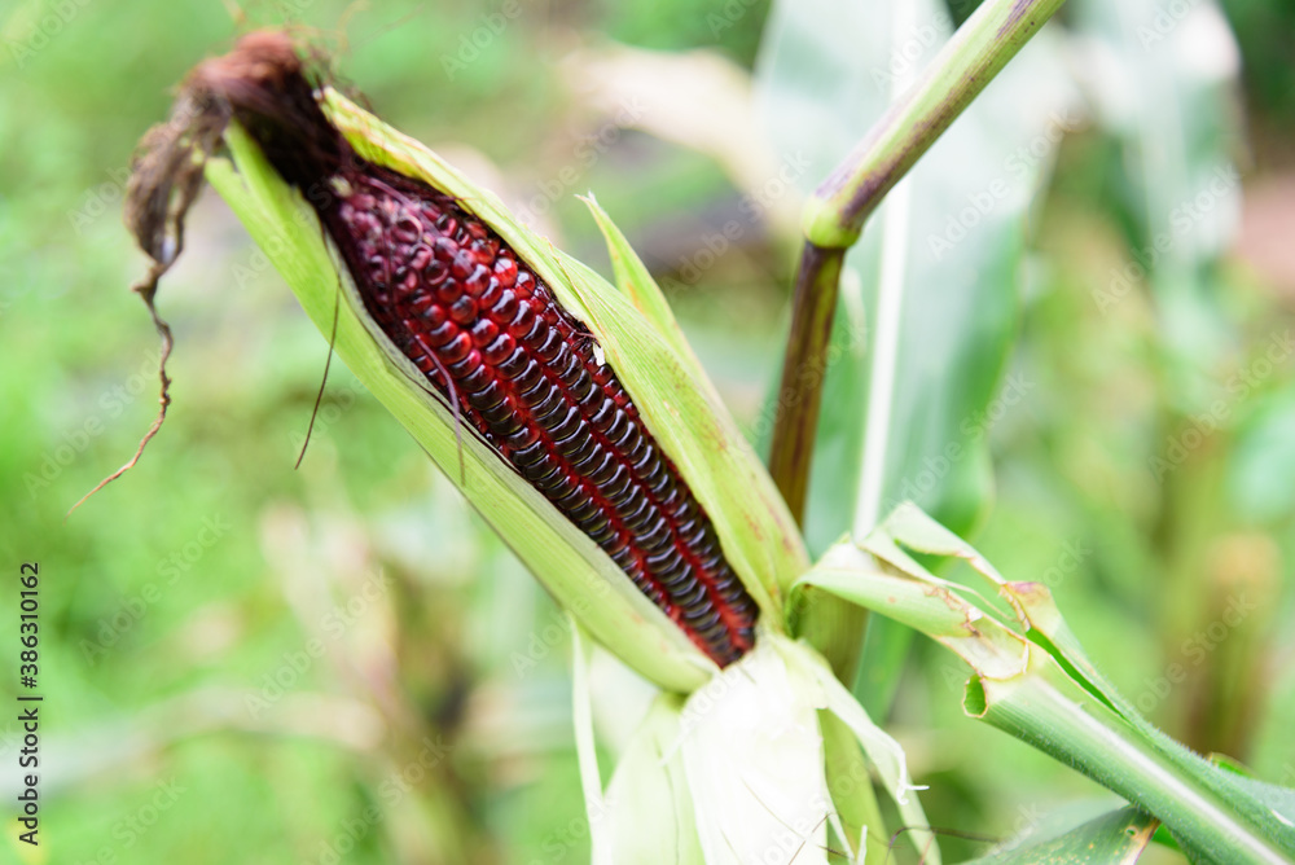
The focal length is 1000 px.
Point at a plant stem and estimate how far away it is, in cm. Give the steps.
Position in the image: (803, 373)
Opposite edges: (798, 521), (821, 249)
Size in the image = √((821 - 798)² + (521 - 249)²) = 273 px
True size ≈ 7.6 cm
Distance from the camera = focal length × true size / size in the image = 1000 × 7.6 / 273 = 27.8 cm
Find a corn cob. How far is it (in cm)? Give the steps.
Position in the image: (492, 345)
Opposite edges: (233, 55), (751, 640)
Size in the image = √((751 - 233)² + (640 - 55)²) = 781 px
True size ≈ 17.7 cm
Distance from the camera = focal length × true size / size in the image = 1000 × 17.7 / 781 = 22.7 cm
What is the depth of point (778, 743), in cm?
25.7
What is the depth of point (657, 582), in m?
0.266
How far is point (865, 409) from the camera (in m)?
0.360
